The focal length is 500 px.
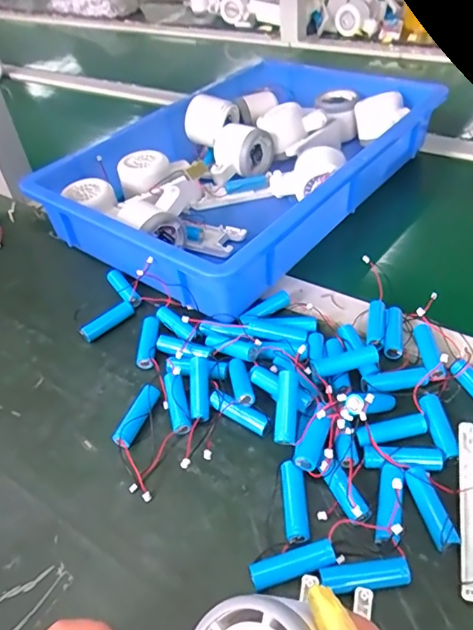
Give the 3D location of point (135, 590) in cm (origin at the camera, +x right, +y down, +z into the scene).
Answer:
(-6.1, 16.5, 30.2)

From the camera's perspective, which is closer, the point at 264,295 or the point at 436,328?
the point at 436,328

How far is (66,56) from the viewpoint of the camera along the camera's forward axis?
186.6 cm

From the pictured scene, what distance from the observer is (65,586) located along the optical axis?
30.8cm

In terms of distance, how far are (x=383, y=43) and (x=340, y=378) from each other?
812 mm

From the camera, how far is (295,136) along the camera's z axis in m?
0.61

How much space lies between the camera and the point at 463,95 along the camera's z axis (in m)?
1.11

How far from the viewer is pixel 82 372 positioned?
0.43 meters

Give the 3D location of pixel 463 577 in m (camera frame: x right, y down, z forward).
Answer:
(0.130, 0.150, 0.287)

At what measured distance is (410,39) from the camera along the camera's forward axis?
0.96 metres

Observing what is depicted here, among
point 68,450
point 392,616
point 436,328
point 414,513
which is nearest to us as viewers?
point 392,616

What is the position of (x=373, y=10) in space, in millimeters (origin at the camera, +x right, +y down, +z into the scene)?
(275, -610, 1007)

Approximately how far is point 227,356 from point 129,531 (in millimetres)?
150

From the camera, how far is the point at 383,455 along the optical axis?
0.34m

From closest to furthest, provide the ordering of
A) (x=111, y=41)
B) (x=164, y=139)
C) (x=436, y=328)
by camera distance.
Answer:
(x=436, y=328), (x=164, y=139), (x=111, y=41)

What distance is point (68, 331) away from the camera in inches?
18.40

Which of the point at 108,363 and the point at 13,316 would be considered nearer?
the point at 108,363

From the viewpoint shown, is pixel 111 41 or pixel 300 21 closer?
pixel 300 21

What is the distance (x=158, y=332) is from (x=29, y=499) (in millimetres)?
163

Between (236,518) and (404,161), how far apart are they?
18.39 inches

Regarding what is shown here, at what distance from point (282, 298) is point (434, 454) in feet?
0.60

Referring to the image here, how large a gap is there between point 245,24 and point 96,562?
1114mm

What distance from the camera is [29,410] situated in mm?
407
